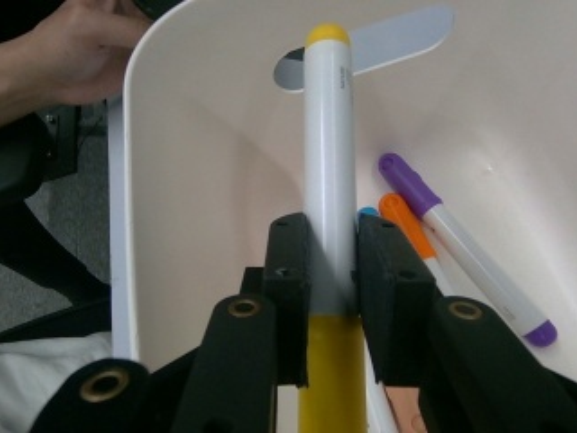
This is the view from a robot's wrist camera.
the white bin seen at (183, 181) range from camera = 0.147 m
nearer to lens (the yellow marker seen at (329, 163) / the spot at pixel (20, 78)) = The yellow marker seen at (329, 163)
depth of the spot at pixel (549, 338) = 0.193 m
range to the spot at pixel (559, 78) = 0.179 m
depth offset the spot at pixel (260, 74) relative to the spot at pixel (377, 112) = -0.040 m
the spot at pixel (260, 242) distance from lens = 0.223 m
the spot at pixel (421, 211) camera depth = 0.228 m
